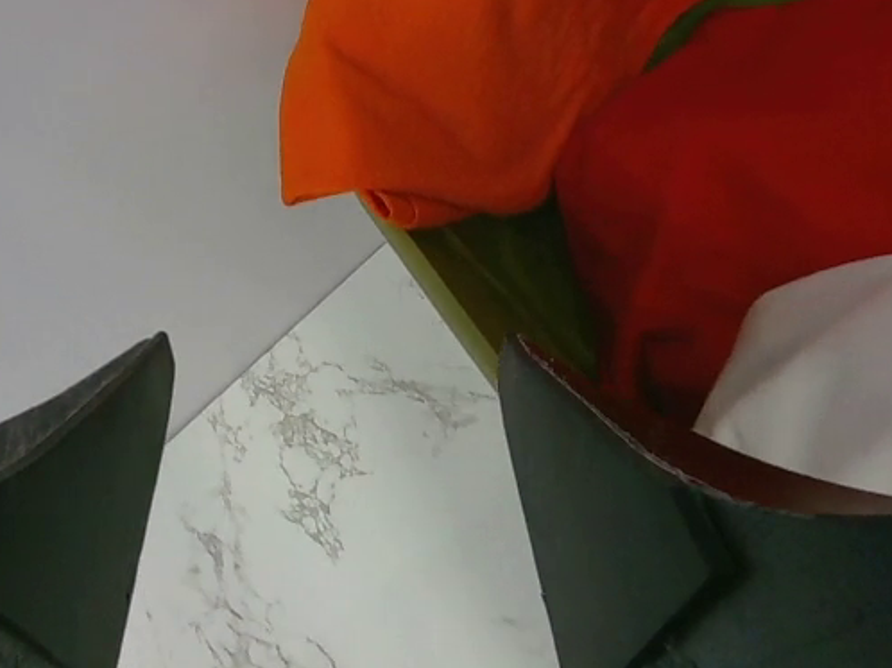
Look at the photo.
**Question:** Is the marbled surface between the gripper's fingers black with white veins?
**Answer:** No, the marbled surface is white with greyish-brown veins.

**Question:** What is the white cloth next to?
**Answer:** The white cloth is next to the red cloth.

**Question:** From the wrist camera view, is the loose red t-shirt at (742, 185) on the gripper's left side? Return a boolean.
**Answer:** false

**Question:** How far am I from the white t-shirt at (830, 364), measured at the fingertips, in centimeters?
**Answer:** 12.0 centimeters

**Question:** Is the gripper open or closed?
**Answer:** It is open.

